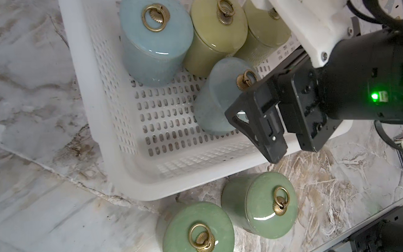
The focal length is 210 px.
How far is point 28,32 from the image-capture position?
0.29m

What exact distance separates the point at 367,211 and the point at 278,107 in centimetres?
43.8

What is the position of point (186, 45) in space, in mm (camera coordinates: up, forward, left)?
(85, 249, 15)

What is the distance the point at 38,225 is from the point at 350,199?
0.52m

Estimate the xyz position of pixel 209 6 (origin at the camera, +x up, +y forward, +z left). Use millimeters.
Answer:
(134, 265, -12)

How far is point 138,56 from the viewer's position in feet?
0.82

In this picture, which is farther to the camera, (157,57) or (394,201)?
(394,201)

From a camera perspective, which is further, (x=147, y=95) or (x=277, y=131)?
(x=147, y=95)

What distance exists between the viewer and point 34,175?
260 mm

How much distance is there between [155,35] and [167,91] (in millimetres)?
106

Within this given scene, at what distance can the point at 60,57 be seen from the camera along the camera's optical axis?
0.975 ft

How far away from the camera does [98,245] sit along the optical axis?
0.26 metres

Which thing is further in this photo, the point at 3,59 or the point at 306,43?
the point at 3,59

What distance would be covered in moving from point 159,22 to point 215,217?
0.667 ft

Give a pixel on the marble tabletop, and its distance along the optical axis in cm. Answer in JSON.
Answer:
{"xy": [12, 212], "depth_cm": 24.7}

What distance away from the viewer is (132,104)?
0.31 m

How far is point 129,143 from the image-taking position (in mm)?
248

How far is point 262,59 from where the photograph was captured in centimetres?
32.8
